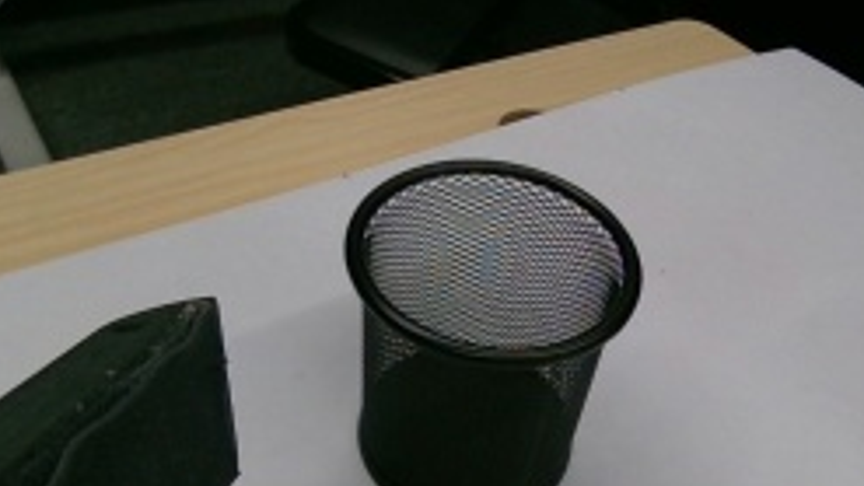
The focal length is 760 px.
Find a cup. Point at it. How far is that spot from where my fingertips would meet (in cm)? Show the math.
Where the fingertips would meet: pixel (605, 342), depth ≈ 11.2 cm
Cup: pixel (494, 267), depth ≈ 28.9 cm
Forward = object depth − fingertip depth = 28.9 − 11.2 = 17.7 cm
Right of the fingertips ≈ -2.6 cm
Down from the fingertips ≈ -2.5 cm
Distance = √(forward² + right² + down²) = √(17.7² + (-2.6)² + (-2.5)²) = 18.1 cm
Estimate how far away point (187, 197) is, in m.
0.397
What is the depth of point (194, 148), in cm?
42.7
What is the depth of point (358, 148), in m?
0.452
